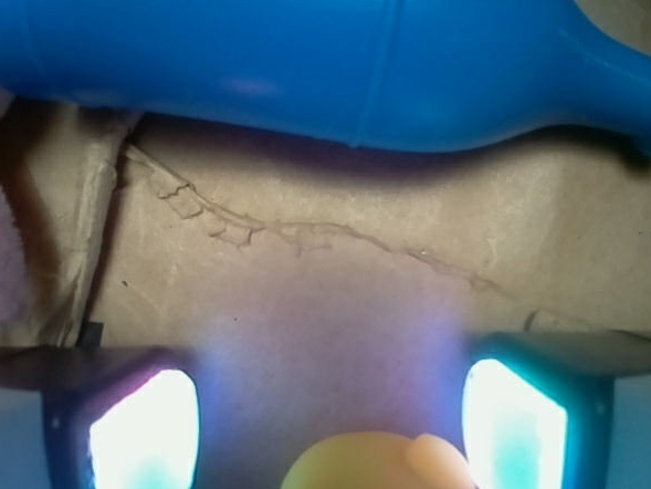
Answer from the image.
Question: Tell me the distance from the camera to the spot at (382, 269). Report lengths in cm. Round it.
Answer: 7 cm, roughly.

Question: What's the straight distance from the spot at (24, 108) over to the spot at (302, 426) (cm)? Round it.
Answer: Somewhere around 8 cm.

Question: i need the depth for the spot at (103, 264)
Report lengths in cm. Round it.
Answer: Depth: 7 cm.

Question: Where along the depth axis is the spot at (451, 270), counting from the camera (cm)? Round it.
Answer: Its depth is about 7 cm.

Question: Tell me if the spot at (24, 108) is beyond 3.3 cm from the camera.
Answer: Yes.

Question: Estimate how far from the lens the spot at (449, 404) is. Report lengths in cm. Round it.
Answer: 6 cm, roughly.

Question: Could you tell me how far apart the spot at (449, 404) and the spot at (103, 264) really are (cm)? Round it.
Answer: It comes to 7 cm.

